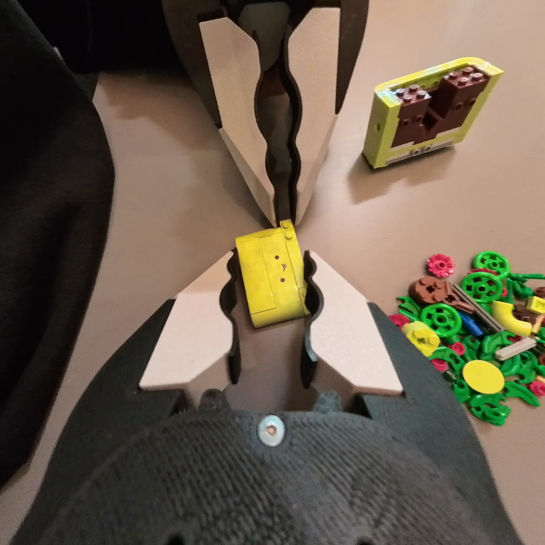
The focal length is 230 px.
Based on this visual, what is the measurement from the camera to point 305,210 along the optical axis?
0.497ft

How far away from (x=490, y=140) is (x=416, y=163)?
5.5 centimetres

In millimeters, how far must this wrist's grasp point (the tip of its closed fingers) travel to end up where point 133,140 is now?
167

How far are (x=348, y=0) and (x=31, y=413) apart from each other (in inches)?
10.89

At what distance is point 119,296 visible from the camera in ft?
0.534

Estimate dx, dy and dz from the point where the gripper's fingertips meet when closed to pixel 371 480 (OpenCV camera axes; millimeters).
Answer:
(19, 54, -110)

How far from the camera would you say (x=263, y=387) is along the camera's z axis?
13.7 cm

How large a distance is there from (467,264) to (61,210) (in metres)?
0.267

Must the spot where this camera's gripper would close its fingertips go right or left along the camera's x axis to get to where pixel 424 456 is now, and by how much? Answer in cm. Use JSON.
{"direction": "right", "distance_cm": 3.1}

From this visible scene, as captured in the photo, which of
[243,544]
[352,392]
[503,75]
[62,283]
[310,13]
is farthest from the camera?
[503,75]

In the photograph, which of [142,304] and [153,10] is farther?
[153,10]

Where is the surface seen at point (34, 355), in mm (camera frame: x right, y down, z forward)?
(-148, 52, 143)

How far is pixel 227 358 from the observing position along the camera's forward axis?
7.0cm

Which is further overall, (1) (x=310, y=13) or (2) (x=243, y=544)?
(1) (x=310, y=13)

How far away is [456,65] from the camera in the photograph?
0.448ft

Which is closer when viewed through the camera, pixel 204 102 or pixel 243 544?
pixel 243 544

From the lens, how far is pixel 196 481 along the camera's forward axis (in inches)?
1.68

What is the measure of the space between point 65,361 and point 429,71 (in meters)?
0.295

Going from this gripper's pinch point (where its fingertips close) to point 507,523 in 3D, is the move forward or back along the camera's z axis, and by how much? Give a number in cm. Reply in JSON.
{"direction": "back", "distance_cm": 11.1}

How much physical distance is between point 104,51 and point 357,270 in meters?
0.313

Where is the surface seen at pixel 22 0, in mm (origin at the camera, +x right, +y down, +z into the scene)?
(-205, -223, 187)

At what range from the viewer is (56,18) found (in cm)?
19.9

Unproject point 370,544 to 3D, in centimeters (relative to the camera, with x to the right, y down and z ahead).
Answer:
(1.6, 4.4, 3.7)

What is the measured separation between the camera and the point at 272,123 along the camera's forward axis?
0.628 ft

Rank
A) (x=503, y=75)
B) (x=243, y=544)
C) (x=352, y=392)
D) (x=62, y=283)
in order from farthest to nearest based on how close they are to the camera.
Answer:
(x=503, y=75) > (x=62, y=283) > (x=352, y=392) > (x=243, y=544)

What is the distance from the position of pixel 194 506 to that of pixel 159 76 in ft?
1.018

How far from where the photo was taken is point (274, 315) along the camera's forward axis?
139mm
